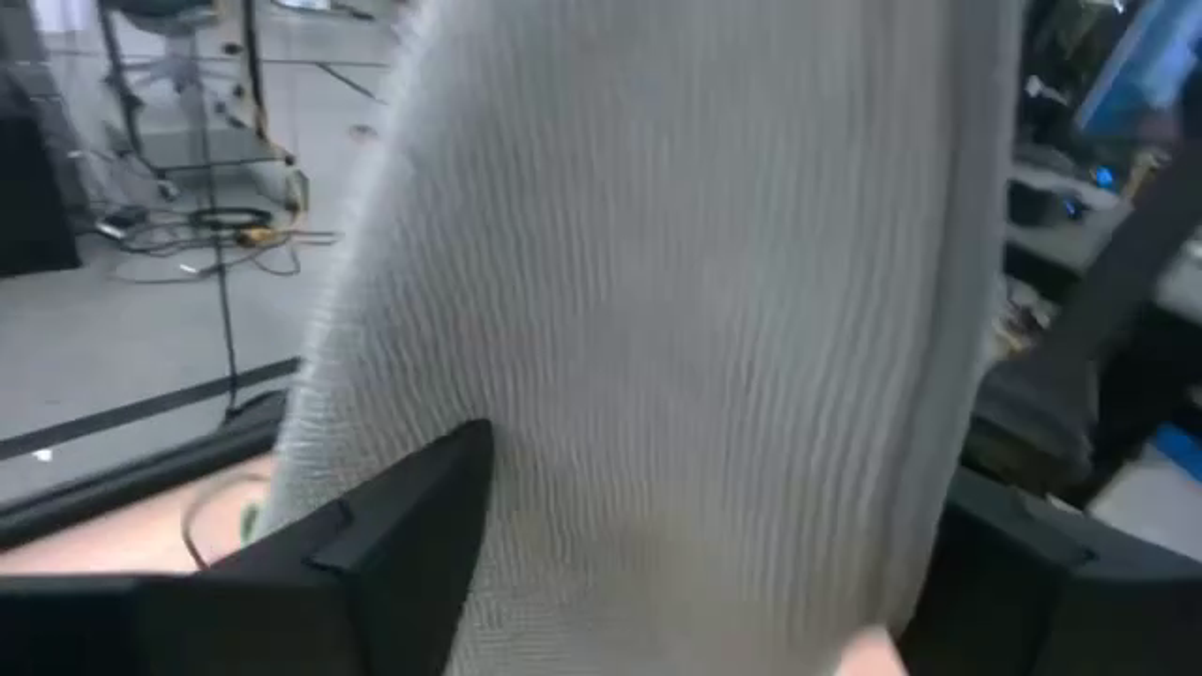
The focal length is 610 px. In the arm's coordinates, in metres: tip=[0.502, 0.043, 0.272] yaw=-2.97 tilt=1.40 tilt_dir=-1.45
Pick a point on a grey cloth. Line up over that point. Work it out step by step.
Grey cloth: pixel (695, 282)
Spot straight below the gripper: (661, 449)
Offset right in the image: about -0.006 m, after correcting for the viewing angle (in raw pixels, the point is right of the landing spot)
Offset up in the image: about -0.004 m
Image right, in the arm's axes = (cos(yaw), sin(yaw)) = (cos(-2.97), sin(-2.97)) = (-0.985, -0.171)
Image up, in the arm's axes = (-sin(yaw), cos(yaw)) = (0.171, -0.985)
Move = offset right * image right + offset up * image up = -0.006 * (-0.985, -0.171) + (-0.004) * (0.171, -0.985) = (0.005, 0.005) m
Target = tip + move = (0.502, 0.043) + (0.005, 0.005) = (0.507, 0.048) m
Distance to move = sqrt(0.005^2 + 0.005^2) = 0.007 m
Lined up before moving (within 0.02 m)? 0.007 < 0.02, so yes
